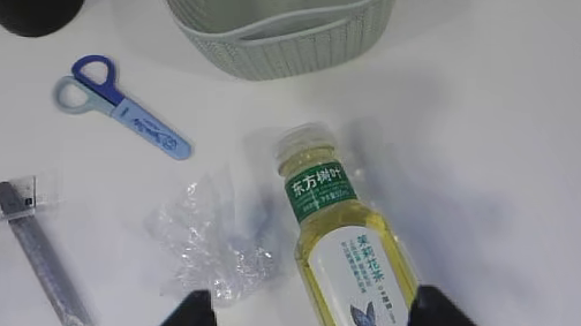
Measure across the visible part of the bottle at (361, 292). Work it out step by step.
Actual size ≈ 6.0 cm
Endpoints: (316, 311), (412, 272)
Size in pixels = √((412 − 316)² + (311 − 272)²) = 104 px
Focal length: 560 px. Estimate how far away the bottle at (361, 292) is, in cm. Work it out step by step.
Depth = focal length × actual size / size in pixels = 560 × 6.0 / 104 = 32.3 cm
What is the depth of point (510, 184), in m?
0.386
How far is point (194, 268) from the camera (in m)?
0.393
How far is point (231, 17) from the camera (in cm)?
44.0
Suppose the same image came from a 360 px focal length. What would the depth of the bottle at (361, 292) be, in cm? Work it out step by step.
Depth = focal length × actual size / size in pixels = 360 × 6.0 / 104 = 20.8 cm
